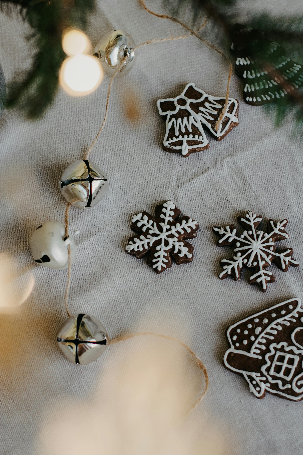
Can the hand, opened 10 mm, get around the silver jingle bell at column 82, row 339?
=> no
